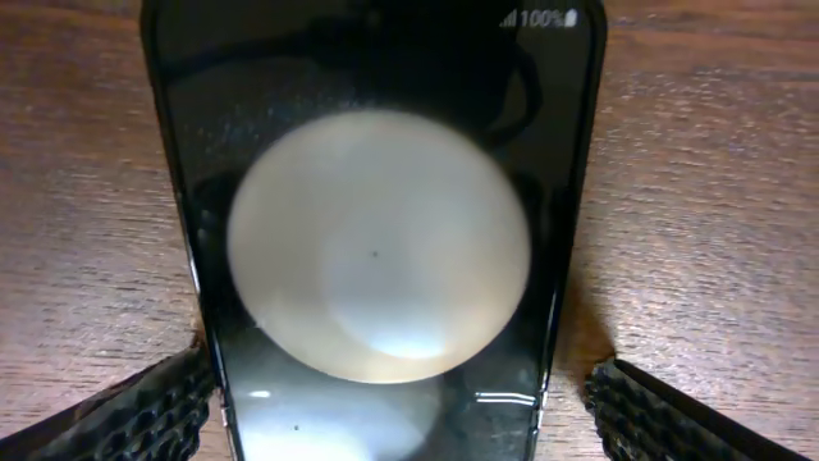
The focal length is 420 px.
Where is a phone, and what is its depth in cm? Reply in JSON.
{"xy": [262, 64], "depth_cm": 6.7}
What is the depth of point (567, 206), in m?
0.077
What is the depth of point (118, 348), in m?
0.096
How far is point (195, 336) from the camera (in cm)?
9.4
